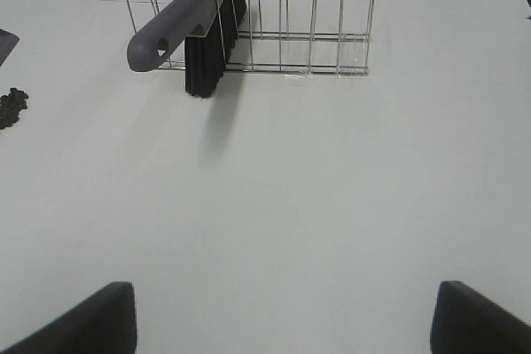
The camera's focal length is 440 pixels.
how far r the fingers from the brush handle at [182, 18]
Answer: 38.1 cm.
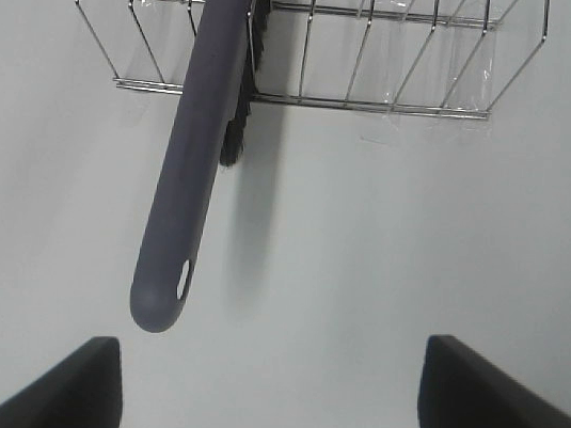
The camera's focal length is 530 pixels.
how far r the fingers from the brush handle at [207, 107]
Answer: 21.2 cm.
